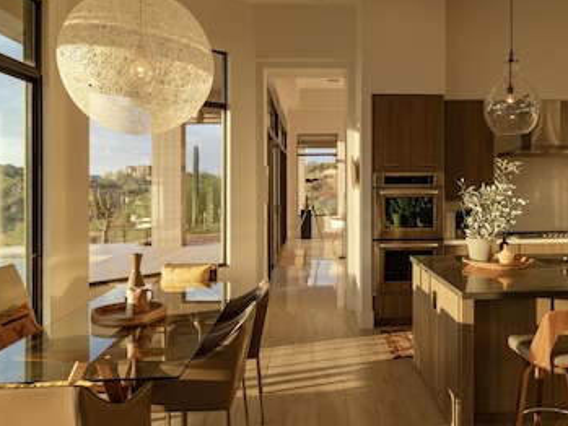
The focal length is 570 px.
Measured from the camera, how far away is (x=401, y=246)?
577cm

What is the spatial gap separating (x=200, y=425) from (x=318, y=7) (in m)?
4.86

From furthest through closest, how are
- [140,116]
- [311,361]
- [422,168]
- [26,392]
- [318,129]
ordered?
[318,129], [422,168], [311,361], [140,116], [26,392]

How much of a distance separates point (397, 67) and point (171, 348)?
14.1ft

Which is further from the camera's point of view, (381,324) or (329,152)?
(329,152)

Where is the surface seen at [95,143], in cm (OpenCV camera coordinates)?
(-176, -65, 560)

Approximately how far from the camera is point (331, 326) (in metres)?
5.91

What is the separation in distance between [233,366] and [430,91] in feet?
13.3

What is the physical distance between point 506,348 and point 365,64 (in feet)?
11.6

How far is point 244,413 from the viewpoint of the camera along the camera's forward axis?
342 cm

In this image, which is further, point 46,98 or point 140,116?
point 46,98

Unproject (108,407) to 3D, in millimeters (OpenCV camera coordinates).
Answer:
(-598, 672, 2046)

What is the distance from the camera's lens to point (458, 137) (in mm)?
6073

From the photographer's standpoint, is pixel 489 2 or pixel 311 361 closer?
pixel 311 361

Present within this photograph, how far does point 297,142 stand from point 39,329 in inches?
452

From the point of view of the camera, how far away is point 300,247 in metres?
13.3

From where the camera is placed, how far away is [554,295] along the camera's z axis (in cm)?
296

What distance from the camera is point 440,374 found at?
353 cm

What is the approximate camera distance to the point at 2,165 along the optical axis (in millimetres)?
4446

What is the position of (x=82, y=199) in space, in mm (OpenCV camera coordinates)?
(-1797, -126, 5372)

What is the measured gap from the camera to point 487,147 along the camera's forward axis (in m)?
6.05

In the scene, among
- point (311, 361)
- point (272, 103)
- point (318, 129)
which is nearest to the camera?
point (311, 361)

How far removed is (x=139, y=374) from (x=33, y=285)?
304 centimetres
